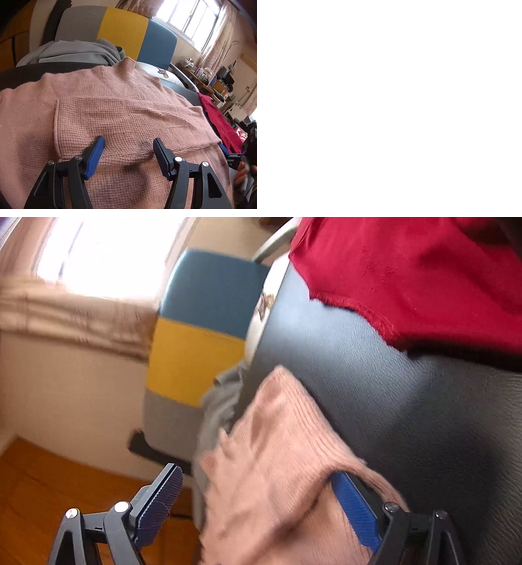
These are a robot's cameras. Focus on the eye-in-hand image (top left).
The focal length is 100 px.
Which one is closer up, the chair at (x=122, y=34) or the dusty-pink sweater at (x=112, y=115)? The dusty-pink sweater.
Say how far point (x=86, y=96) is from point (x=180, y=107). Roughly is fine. 22 cm.
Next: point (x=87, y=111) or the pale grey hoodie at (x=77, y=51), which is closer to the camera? Point (x=87, y=111).
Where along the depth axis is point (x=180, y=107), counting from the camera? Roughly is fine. 23 cm.
